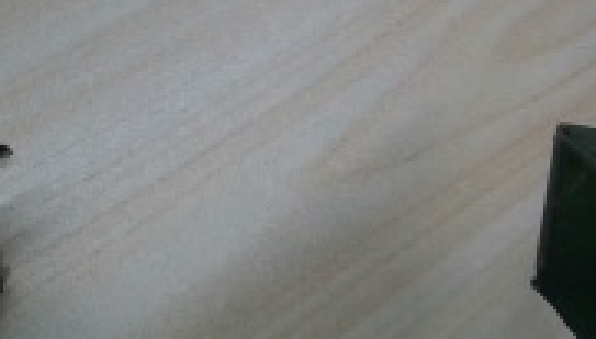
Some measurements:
Operator: Tell me if the spot at pixel column 1, row 218 is nearer to the camera than 0.047 m. True or false?
Robot: False.
Operator: The spot at pixel column 149, row 87 to the spot at pixel column 1, row 218, how far?
Robot: 0.033 m.
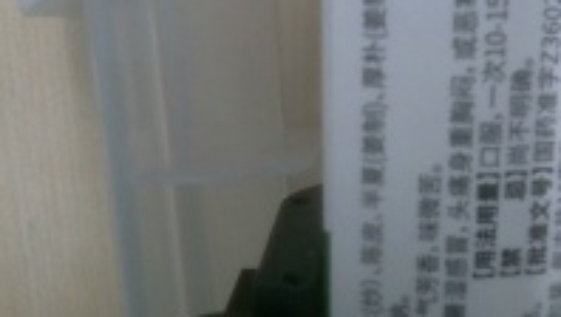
Operator: Tell me if the spot at pixel column 179, row 290 is nearer to the camera than 0.4 m. True or false?
Robot: True.
Operator: The spot at pixel column 38, row 49 to the spot at pixel column 117, row 32, how far?
Robot: 0.028 m.
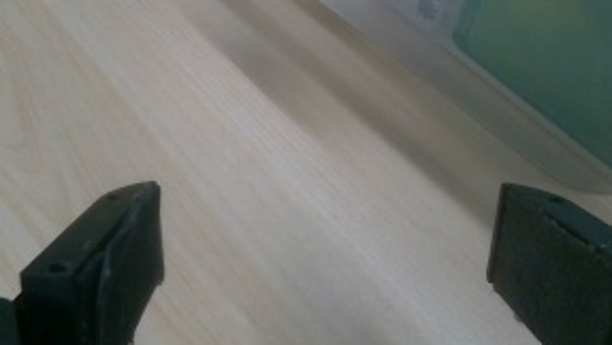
Operator: Tell me if the spot at pixel column 73, row 126 is nearer to the camera than 0.4 m. True or false?
Robot: True.
Operator: The spot at pixel column 335, row 162 to the spot at pixel column 37, row 171, how far?
Robot: 0.125 m.
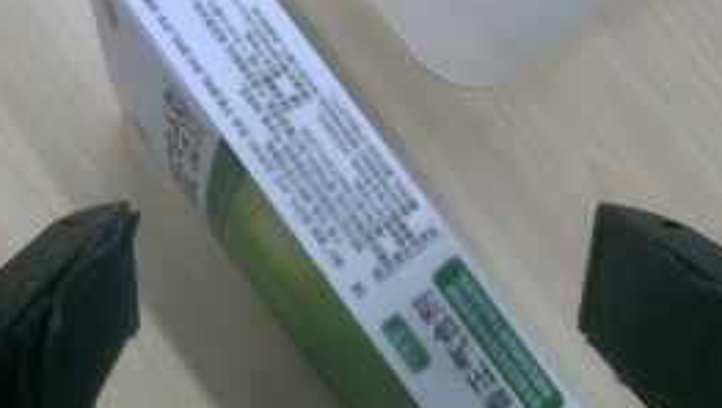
Operator: Tell me if the spot at pixel column 64, row 351 is nearer to the camera than 0.03 m. True or false?
Robot: False.
Operator: The spot at pixel column 533, row 73 to the spot at pixel column 480, row 92, how far?
Robot: 0.027 m.
